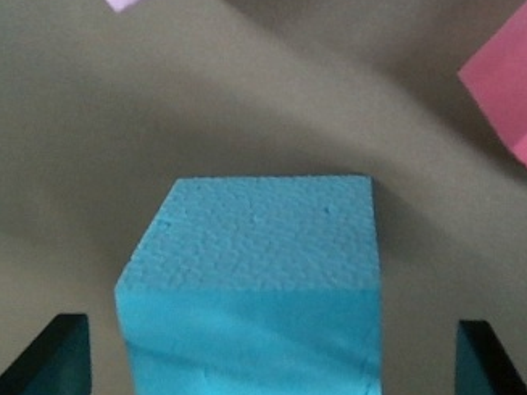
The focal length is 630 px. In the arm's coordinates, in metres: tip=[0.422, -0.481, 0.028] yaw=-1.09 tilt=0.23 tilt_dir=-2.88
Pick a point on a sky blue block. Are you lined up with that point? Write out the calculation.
Sky blue block: pixel (252, 324)
Where the gripper would land: (273, 351)
Error right in the image ≈ -0.001 m
Error up in the image ≈ 0.026 m
Image right, in the arm's axes = (cos(yaw), sin(yaw)) = (cos(-1.09), sin(-1.09)) = (0.462, -0.887)
Image up, in the arm's axes = (-sin(yaw), cos(yaw)) = (0.887, 0.462)
Move = error right * image right + error up * image up = -0.001 * (0.462, -0.887) + 0.026 * (0.887, 0.462) = (0.023, 0.013) m
New position = tip + move = (0.422, -0.481) + (0.023, 0.013) = (0.445, -0.468) m
Distance to move = sqrt(0.023^2 + 0.013^2) = 0.026 m
Lined up (within 0.02 m)? 0.026 >= 0.02, so no
